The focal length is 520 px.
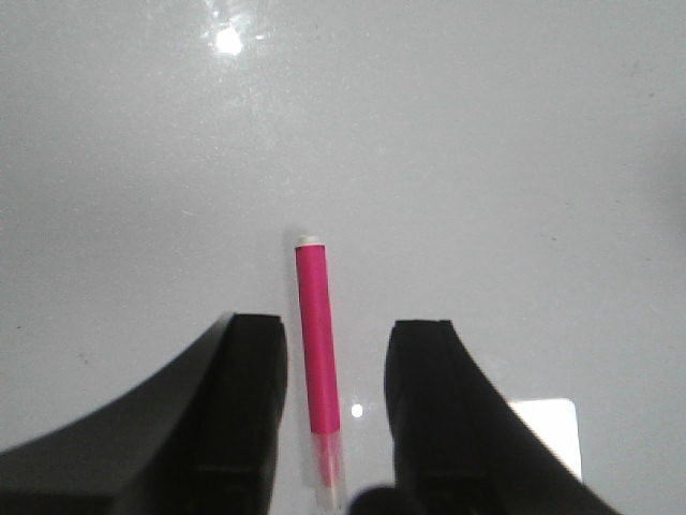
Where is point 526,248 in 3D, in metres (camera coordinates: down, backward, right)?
(0.008, -0.298, 0.103)

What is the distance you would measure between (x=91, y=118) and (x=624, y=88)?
1.004 feet

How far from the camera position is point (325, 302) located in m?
0.27

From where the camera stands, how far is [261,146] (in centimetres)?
29.3

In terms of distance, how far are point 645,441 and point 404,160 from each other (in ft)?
0.67

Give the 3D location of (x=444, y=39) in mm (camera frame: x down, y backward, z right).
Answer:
(-114, -311, 59)

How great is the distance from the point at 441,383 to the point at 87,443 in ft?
0.18

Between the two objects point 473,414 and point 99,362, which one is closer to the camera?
point 473,414

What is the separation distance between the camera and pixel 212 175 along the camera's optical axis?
0.29 meters

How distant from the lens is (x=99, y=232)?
0.28 metres

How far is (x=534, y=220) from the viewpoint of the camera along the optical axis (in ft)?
0.98

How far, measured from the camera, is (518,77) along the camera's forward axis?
0.31m

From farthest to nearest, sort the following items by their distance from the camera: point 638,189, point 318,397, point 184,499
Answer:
point 638,189 → point 318,397 → point 184,499

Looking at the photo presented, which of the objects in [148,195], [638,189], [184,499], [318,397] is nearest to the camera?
[184,499]

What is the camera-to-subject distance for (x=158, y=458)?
2.59 inches

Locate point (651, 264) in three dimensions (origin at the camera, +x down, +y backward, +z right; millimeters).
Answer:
(18, -303, 175)

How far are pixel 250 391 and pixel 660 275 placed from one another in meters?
0.29

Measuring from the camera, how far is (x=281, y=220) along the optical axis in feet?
0.95

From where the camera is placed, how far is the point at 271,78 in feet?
0.98

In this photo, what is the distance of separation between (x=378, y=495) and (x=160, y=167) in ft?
0.79

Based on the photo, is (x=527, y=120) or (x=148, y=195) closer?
(x=148, y=195)

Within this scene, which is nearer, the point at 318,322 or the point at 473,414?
the point at 473,414

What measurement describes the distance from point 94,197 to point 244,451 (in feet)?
0.80
